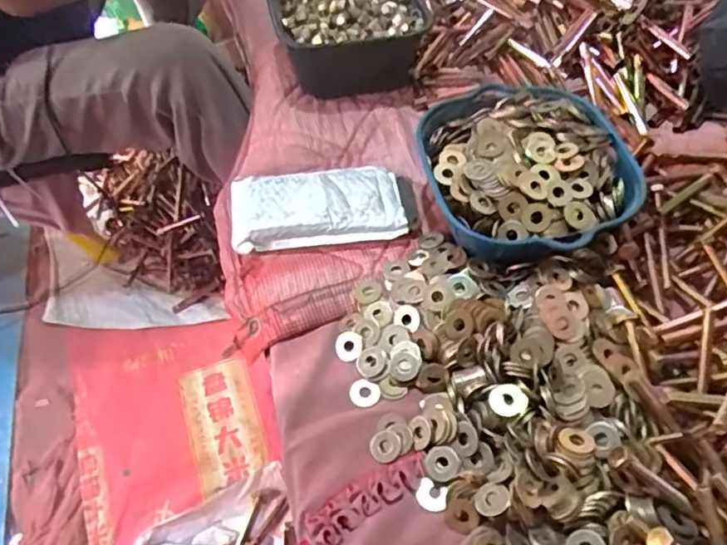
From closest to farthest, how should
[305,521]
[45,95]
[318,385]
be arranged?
[305,521]
[318,385]
[45,95]

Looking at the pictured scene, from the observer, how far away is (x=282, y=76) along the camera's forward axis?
2.369ft

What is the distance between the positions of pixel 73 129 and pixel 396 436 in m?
0.630

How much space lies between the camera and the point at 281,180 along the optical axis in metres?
0.610

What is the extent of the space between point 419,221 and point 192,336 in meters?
0.612

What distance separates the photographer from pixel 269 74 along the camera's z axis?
28.79 inches

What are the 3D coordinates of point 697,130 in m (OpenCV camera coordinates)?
(0.365, -0.155, 0.676)

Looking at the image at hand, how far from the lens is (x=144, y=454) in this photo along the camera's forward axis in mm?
951

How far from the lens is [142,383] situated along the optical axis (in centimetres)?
100.9

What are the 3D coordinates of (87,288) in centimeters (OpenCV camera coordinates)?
(-49.5, 2.9, 110.1)

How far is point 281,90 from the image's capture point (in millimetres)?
704

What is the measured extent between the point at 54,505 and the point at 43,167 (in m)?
0.510

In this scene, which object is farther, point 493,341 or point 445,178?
point 445,178

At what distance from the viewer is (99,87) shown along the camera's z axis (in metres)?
0.780

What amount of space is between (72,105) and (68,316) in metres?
0.429

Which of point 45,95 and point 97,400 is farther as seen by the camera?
point 97,400

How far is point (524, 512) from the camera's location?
1.379 feet

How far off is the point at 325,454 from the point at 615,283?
29.2 centimetres

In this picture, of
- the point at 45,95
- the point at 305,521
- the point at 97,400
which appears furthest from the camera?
the point at 97,400

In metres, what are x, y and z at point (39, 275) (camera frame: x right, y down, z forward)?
(-0.587, 0.005, 1.111)

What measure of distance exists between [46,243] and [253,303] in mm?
816

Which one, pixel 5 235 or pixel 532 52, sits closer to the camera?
pixel 532 52

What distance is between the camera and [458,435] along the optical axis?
0.459 metres
